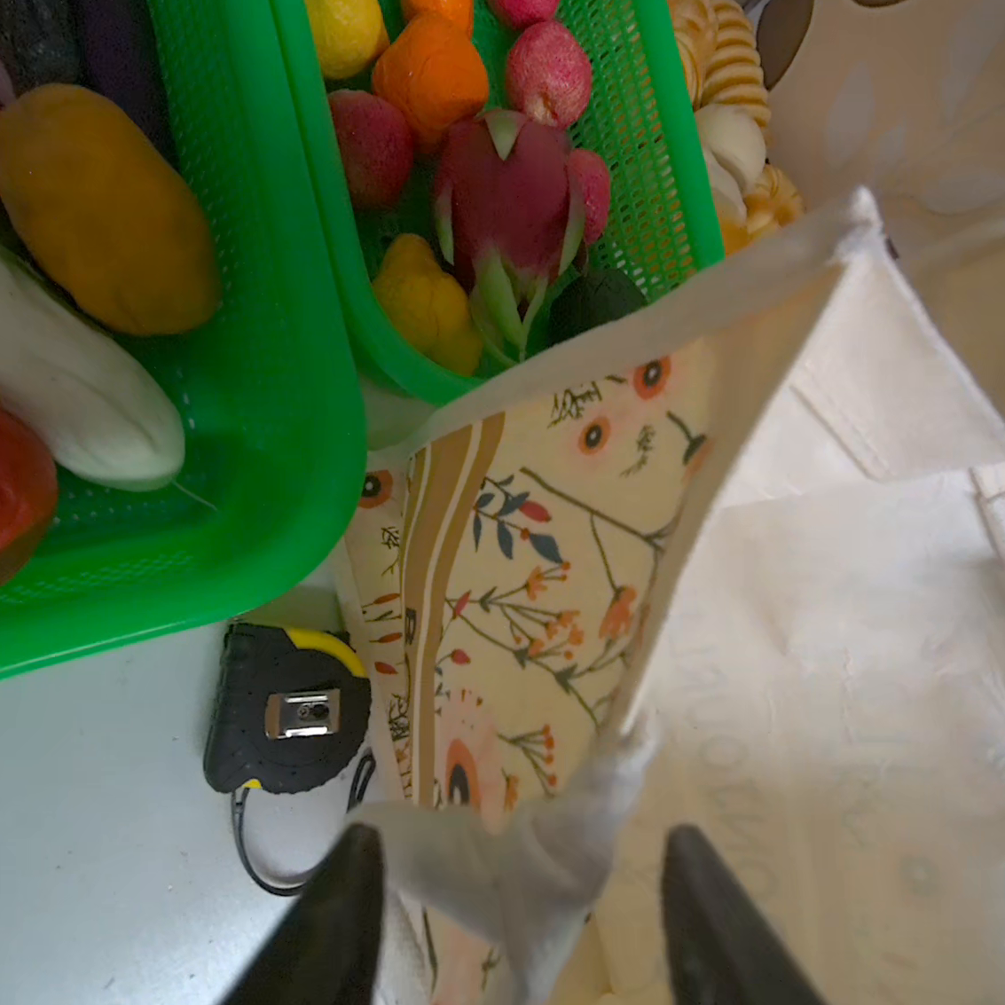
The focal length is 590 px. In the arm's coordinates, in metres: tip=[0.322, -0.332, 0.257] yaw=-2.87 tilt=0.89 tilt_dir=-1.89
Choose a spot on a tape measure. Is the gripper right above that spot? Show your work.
Tape measure: pixel (288, 718)
Spot straight below the gripper: (520, 865)
Offset right in the image ≈ 0.016 m (measured parallel to the ground, though from here the point appears left of the landing spot)
Offset up in the image ≈ 0.010 m
Image right, in the arm's axes = (cos(yaw), sin(yaw)) = (cos(-2.87), sin(-2.87)) = (-0.963, -0.268)
Image up, in the arm's axes = (-sin(yaw), cos(yaw)) = (0.268, -0.963)
Move = offset right × image right + offset up × image up = 0.016 × (-0.963, -0.268) + 0.010 × (0.268, -0.963) = (-0.013, -0.014) m
Target = tip + move = (0.322, -0.332) + (-0.013, -0.014) = (0.309, -0.346) m
Length of the move = √((-0.013)² + (-0.014)²) = 0.019 m
Lined up (within 0.02 m)? 0.019 < 0.02, so yes
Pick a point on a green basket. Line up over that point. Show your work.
Green basket: pixel (643, 175)
Spot straight below the gripper: (520, 865)
Offset right in the image ≈ 0.208 m
Offset up in the image ≈ 0.342 m
Image right, in the arm's axes = (cos(yaw), sin(yaw)) = (cos(-2.87), sin(-2.87)) = (-0.963, -0.268)
Image up, in the arm's axes = (-sin(yaw), cos(yaw)) = (0.268, -0.963)
Move = offset right × image right + offset up × image up = 0.208 × (-0.963, -0.268) + 0.342 × (0.268, -0.963) = (-0.109, -0.385) m
Target = tip + move = (0.322, -0.332) + (-0.109, -0.385) = (0.213, -0.717) m
Length of the move = √((-0.109)² + (-0.385)²) = 0.400 m
Lined up before the move (within 0.02 m)? 0.400 ≥ 0.02, so no
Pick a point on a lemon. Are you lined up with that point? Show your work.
Lemon: pixel (343, 27)
Spot straight below the gripper: (520, 865)
Offset right in the image ≈ 0.007 m (measured parallel to the ground, though from here the point appears left of the landing spot)
Offset up in the image ≈ 0.341 m
Image right, in the arm's axes = (cos(yaw), sin(yaw)) = (cos(-2.87), sin(-2.87)) = (-0.963, -0.268)
Image up, in the arm's axes = (-sin(yaw), cos(yaw)) = (0.268, -0.963)
Move = offset right × image right + offset up × image up = 0.007 × (-0.963, -0.268) + 0.341 × (0.268, -0.963) = (0.085, -0.330) m
Target = tip + move = (0.322, -0.332) + (0.085, -0.330) = (0.407, -0.662) m
Length of the move = √(0.085² + (-0.330)²) = 0.341 m
Lined up (within 0.02 m)? 0.341 ≥ 0.02, so no
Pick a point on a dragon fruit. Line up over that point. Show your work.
Dragon fruit: pixel (510, 192)
Spot straight below the gripper: (520, 865)
Offset right in the image ≈ 0.088 m
Offset up in the image ≈ 0.258 m
Image right, in the arm's axes = (cos(yaw), sin(yaw)) = (cos(-2.87), sin(-2.87)) = (-0.963, -0.268)
Image up, in the arm's axes = (-sin(yaw), cos(yaw)) = (0.268, -0.963)
Move = offset right × image right + offset up × image up = 0.088 × (-0.963, -0.268) + 0.258 × (0.268, -0.963) = (-0.016, -0.272) m
Target = tip + move = (0.322, -0.332) + (-0.016, -0.272) = (0.306, -0.604) m
Length of the move = √((-0.016)² + (-0.272)²) = 0.272 m
Lined up before the move (within 0.02 m)? 0.272 ≥ 0.02, so no
